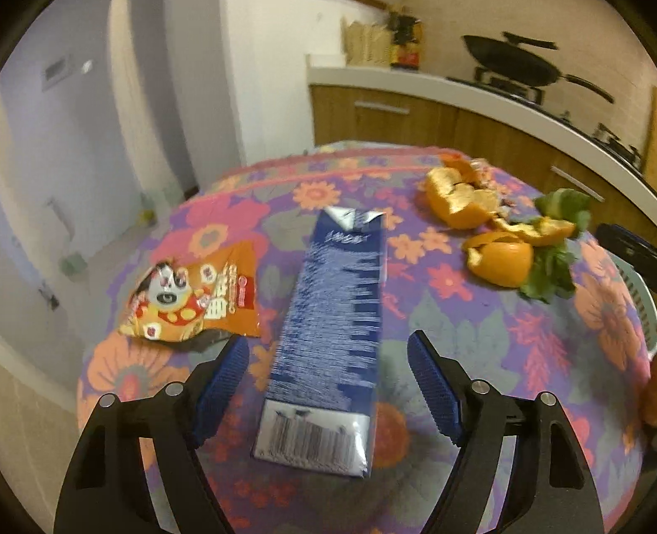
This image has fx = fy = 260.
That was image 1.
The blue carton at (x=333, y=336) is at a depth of 89 mm.
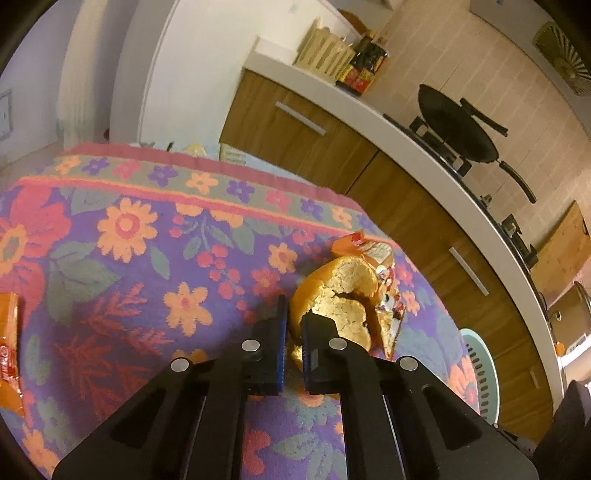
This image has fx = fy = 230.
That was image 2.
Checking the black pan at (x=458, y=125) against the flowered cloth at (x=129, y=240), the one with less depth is the flowered cloth.
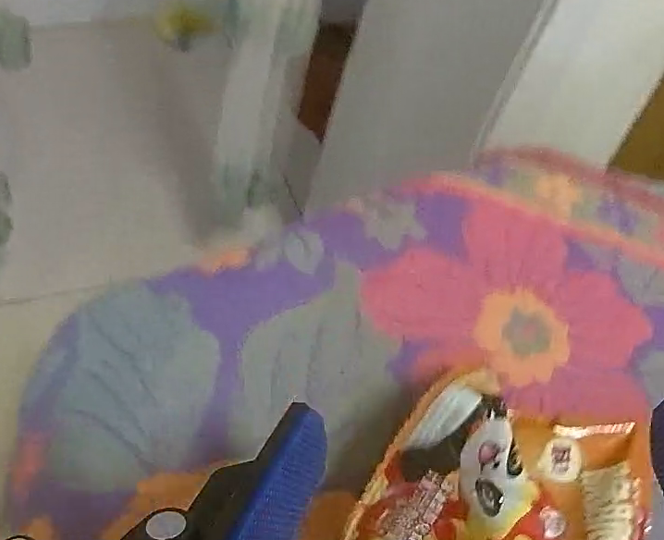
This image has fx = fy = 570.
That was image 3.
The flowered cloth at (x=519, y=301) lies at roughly 223 mm from the camera.
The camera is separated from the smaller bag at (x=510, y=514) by 144 mm.
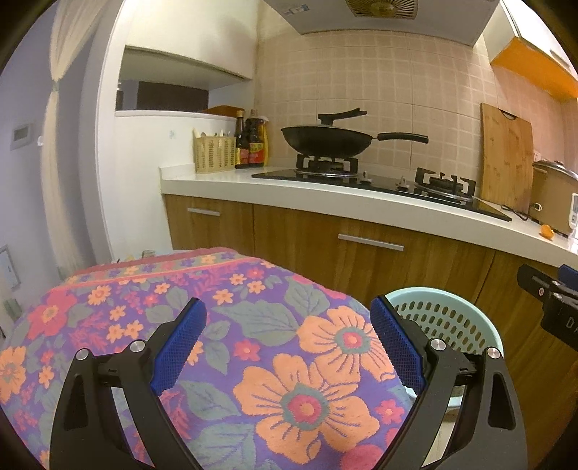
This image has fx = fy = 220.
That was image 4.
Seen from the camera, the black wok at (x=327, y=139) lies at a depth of 610 mm.
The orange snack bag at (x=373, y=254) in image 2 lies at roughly 165 mm from the camera.
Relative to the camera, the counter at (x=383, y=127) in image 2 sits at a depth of 346 mm.
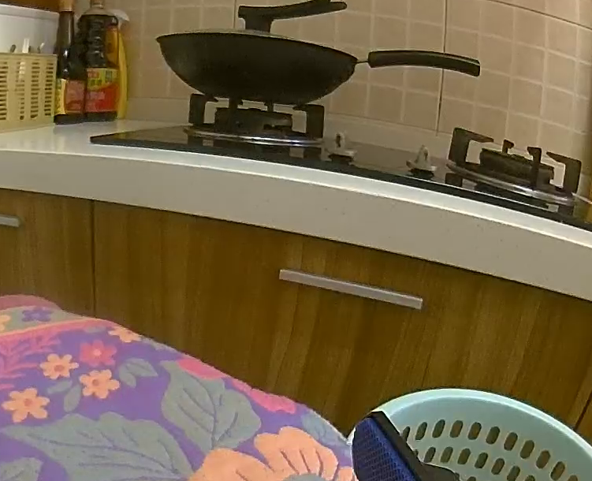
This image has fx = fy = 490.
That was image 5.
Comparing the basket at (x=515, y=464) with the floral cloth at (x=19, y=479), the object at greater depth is the basket.
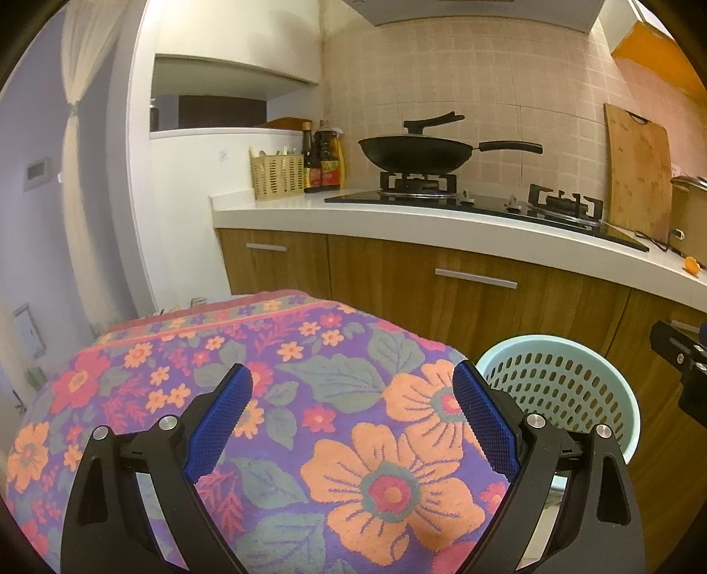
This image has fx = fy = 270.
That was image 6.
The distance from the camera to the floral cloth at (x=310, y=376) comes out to 249 mm.
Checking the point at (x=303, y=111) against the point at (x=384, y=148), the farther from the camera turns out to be the point at (x=303, y=111).
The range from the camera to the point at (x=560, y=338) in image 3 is 213 mm.
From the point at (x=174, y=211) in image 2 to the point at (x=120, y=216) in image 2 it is 45 mm.
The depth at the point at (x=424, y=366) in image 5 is 481 mm.
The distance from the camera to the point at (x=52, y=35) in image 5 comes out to 884 mm.
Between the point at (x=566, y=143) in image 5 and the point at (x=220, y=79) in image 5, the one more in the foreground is the point at (x=220, y=79) in image 5.
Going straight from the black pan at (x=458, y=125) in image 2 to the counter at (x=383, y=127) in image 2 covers 277 mm.
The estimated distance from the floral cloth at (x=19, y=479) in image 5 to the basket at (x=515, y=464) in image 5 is 440 mm.
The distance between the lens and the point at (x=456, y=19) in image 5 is 893 mm.
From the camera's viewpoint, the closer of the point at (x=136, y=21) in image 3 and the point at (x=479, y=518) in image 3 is the point at (x=479, y=518) in image 3.
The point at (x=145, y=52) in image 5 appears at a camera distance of 1034 mm.
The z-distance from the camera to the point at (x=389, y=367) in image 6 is 254 mm.
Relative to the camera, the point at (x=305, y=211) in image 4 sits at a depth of 493 mm.
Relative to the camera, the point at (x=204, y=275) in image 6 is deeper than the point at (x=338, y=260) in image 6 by 155 mm.
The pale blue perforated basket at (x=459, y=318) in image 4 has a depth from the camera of 338 mm.
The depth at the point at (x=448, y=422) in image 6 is 188 mm.
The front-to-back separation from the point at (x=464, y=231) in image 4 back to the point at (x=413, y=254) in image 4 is 80 mm.
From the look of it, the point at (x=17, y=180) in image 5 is 515 mm from the camera.
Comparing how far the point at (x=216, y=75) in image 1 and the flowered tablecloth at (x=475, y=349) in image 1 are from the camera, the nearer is the flowered tablecloth at (x=475, y=349) in image 1.
